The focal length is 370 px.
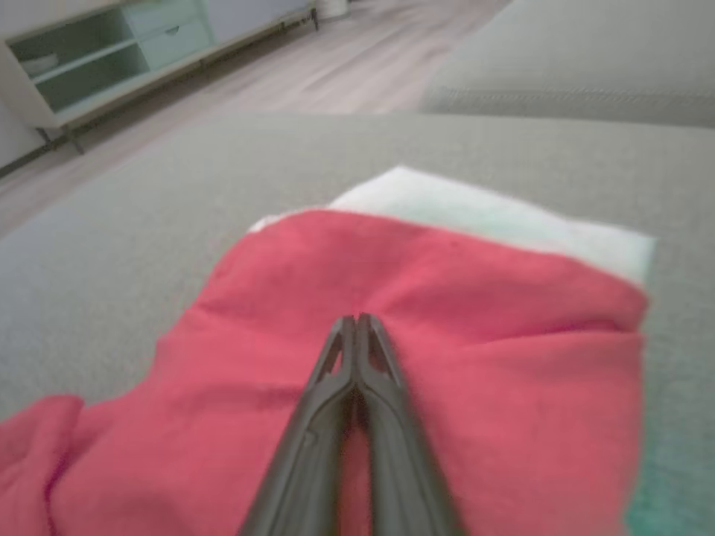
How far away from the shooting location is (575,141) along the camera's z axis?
0.745 ft

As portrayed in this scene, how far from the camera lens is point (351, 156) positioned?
264mm

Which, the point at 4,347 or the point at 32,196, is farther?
the point at 32,196

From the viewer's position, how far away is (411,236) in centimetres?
10.6

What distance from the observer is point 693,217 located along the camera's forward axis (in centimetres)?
15.3

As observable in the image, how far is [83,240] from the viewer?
25.9cm

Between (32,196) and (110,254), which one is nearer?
(110,254)

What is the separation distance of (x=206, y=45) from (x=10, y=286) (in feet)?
7.692

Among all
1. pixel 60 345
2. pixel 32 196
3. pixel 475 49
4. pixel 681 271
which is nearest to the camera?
pixel 681 271

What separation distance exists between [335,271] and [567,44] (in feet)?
1.600

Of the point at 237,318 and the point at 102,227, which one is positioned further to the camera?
the point at 102,227

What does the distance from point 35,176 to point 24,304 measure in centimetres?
193.7

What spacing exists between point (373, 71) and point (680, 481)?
1945mm

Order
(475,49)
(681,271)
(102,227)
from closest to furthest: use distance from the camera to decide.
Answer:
(681,271), (102,227), (475,49)

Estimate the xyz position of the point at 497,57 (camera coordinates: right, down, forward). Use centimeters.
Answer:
(17.0, -25.6, 46.6)

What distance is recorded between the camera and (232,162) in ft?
1.005

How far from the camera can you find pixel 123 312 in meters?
0.185

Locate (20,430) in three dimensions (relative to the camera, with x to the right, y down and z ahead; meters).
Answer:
(-0.093, 0.045, 0.093)

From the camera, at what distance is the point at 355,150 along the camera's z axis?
0.892 ft

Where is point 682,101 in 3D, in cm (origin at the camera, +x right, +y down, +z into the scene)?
(31.4, -16.1, 35.8)

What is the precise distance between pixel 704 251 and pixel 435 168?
0.440 feet

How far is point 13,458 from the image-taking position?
90 mm

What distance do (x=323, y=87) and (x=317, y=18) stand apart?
67.39 inches
